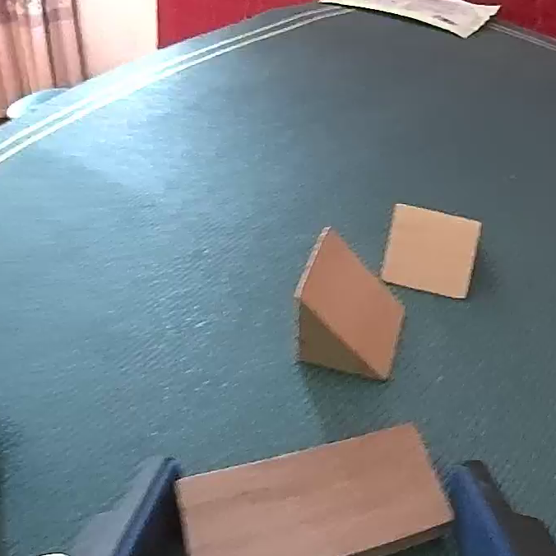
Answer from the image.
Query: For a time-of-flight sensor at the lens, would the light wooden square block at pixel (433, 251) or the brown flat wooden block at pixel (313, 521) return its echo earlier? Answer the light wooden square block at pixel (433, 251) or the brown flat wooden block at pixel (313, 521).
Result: the brown flat wooden block
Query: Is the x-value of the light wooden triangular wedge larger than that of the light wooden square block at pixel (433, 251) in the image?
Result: no
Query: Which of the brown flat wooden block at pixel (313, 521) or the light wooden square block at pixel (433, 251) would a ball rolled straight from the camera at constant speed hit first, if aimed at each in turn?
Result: the brown flat wooden block
